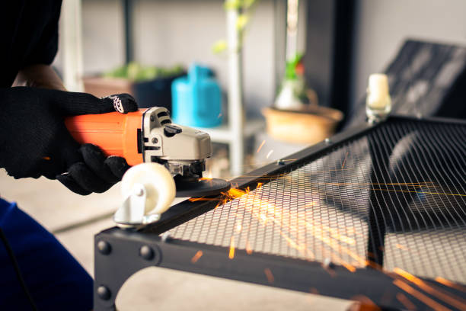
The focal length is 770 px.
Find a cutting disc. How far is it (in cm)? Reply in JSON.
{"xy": [201, 187], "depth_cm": 117.8}
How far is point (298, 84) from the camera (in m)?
2.624
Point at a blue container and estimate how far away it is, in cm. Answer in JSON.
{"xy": [196, 99], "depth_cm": 260.9}
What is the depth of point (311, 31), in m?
2.663
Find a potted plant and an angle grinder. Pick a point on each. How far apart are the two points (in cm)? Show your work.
Potted plant: at (137, 83), depth ≈ 272.9 cm
Angle grinder: at (151, 158), depth ≈ 121.1 cm
Offset in the image plane ≈ 33.7 cm
Depth offset = 272.9 − 121.1 = 151.8 cm
Distance = √(offset in the image plane² + depth offset²) = √(33.7² + 151.8²) = 155.5 cm
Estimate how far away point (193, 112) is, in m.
2.624
